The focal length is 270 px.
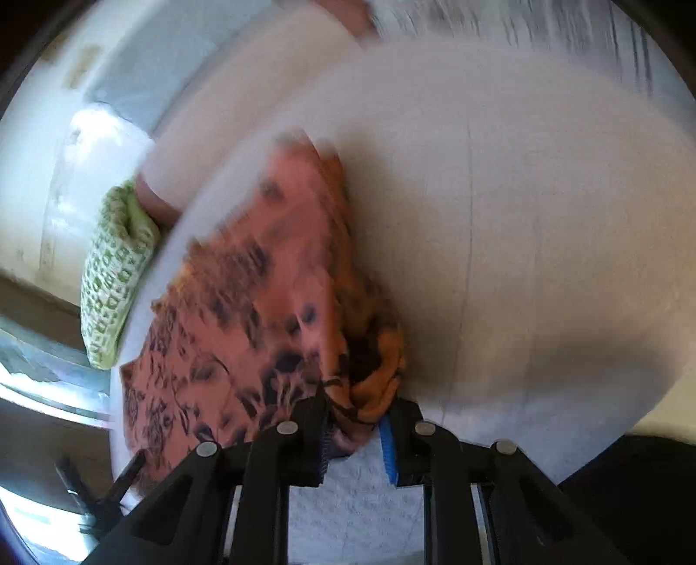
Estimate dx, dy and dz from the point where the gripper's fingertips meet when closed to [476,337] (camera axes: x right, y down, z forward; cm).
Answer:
(6.4, -1.9, 0.2)

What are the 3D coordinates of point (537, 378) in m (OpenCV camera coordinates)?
(0.090, 0.037, 0.105)

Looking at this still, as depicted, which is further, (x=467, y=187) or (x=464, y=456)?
(x=467, y=187)

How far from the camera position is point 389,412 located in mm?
96

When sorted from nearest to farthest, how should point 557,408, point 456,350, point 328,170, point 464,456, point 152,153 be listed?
point 464,456 → point 557,408 → point 456,350 → point 328,170 → point 152,153

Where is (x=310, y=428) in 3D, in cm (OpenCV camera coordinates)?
(-1.4, 4.2, 8.4)

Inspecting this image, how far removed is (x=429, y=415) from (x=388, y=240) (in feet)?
0.403

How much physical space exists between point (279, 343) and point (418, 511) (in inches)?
5.29

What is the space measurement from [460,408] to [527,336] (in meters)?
0.051

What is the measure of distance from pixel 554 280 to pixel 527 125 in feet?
0.497

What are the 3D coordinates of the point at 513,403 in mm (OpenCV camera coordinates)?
(79, 49, 108)

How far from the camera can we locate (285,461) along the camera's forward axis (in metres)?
0.071

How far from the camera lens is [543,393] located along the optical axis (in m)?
0.101

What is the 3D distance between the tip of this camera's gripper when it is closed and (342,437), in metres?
0.032

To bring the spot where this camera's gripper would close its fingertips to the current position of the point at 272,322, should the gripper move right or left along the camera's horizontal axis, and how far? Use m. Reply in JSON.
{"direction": "left", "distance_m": 0.055}

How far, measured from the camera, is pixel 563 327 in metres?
0.105

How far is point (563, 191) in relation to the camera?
4.87 inches

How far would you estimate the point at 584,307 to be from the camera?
100mm

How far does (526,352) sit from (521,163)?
0.139 m

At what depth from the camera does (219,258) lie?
0.245 m

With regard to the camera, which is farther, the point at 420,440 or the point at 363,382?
the point at 363,382

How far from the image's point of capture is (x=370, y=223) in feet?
0.676

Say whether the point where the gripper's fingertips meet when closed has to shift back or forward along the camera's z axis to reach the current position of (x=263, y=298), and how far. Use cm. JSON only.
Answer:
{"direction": "forward", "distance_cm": 5.9}

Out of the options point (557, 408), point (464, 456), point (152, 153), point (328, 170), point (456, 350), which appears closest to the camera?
point (464, 456)

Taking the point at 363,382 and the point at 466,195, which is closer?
the point at 363,382

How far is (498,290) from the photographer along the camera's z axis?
0.134 metres

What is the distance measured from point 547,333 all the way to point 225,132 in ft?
2.109
